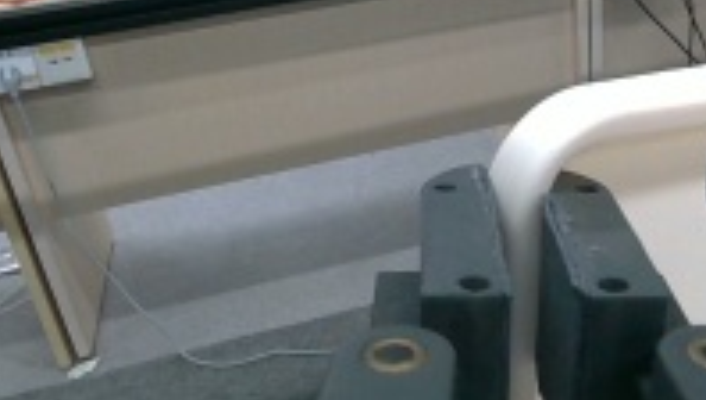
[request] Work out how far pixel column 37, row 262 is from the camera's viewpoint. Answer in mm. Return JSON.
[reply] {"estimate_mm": 1584}
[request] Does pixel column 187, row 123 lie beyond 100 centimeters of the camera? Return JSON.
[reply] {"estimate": true}
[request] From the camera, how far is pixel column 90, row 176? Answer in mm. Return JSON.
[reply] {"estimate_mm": 1559}
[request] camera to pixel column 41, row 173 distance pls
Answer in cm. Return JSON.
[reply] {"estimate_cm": 153.4}
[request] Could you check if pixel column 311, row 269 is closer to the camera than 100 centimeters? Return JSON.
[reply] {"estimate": false}
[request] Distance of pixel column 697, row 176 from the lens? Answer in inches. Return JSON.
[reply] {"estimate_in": 5.7}
